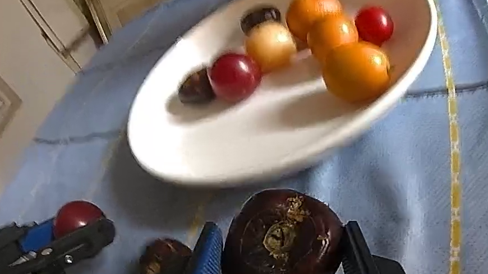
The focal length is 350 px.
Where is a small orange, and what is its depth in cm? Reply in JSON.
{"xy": [357, 69], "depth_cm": 19.2}
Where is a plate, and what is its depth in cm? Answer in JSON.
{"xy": [291, 122], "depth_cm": 23.1}
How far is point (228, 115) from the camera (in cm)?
26.7
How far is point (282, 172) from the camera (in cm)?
17.9
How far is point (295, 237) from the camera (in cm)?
11.7
